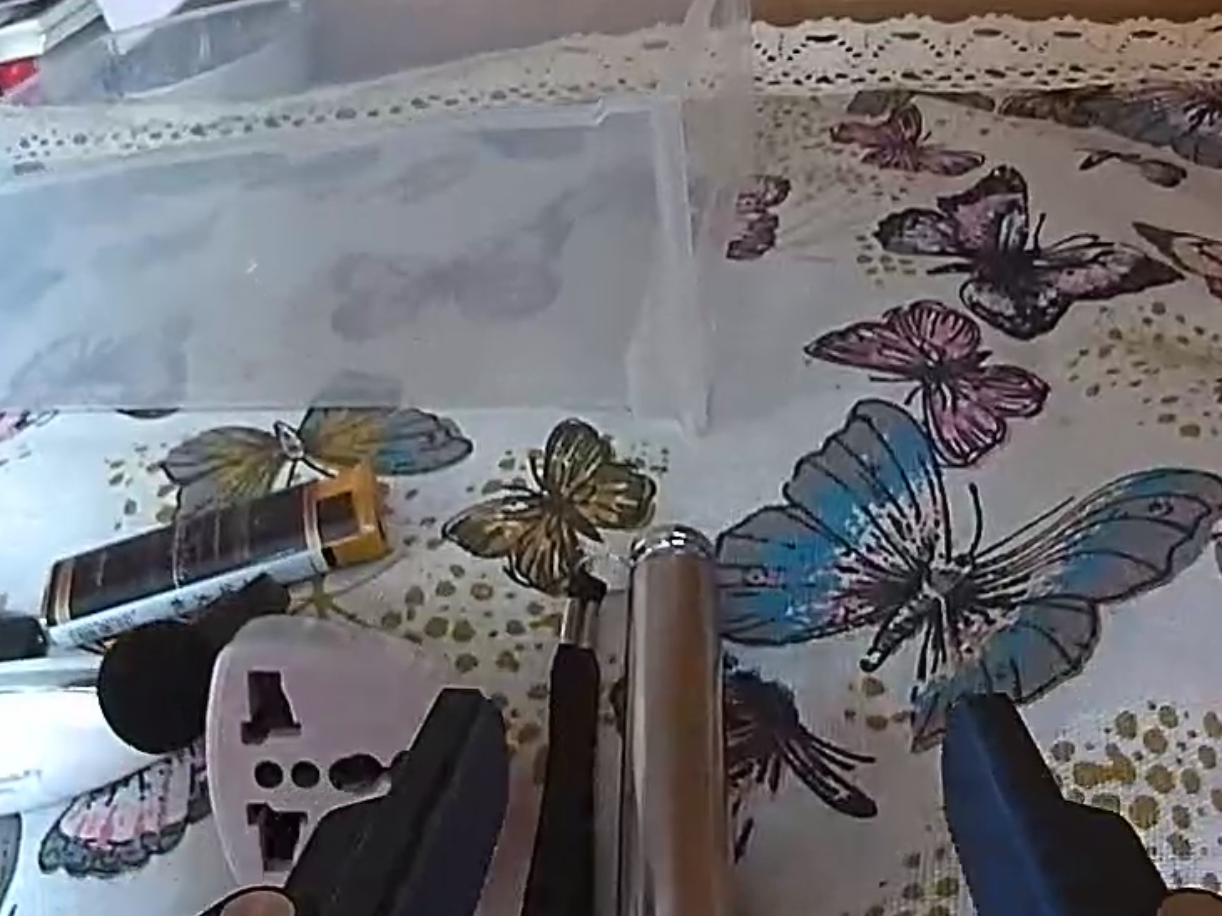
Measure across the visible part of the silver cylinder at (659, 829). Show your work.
Actual size ≈ 1.5 cm
Endpoints: (618, 832), (727, 826)
Size in the image = √((727 - 618)² + (832 - 826)²) = 109 px
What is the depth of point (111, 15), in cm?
36.7
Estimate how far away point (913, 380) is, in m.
0.229
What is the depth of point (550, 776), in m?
0.157
